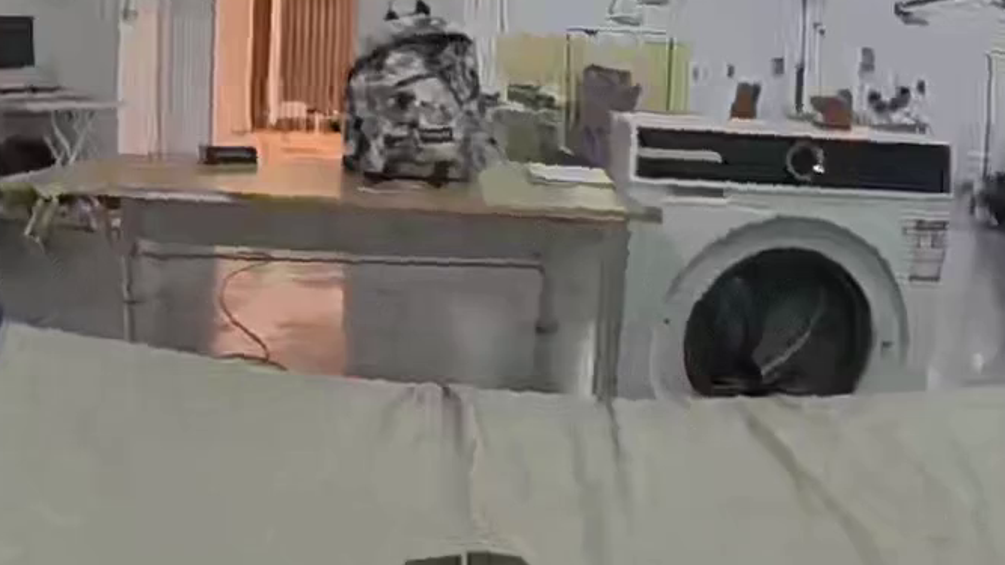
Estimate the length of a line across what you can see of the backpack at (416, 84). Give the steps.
Actual size: about 23.4 cm
Endpoints: (345, 84), (479, 84)
Size in pixels = 479 - 345 = 134 px
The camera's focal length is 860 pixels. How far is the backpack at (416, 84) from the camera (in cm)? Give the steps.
Distance from the camera = focal length * actual size / size in pixels = 860 * 23.4 / 134 = 150.2 cm
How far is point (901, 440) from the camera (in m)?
0.75
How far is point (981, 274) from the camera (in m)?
4.36
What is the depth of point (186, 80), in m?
6.60
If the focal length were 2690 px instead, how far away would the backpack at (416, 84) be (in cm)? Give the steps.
Distance from the camera = focal length * actual size / size in pixels = 2690 * 23.4 / 134 = 469.7 cm
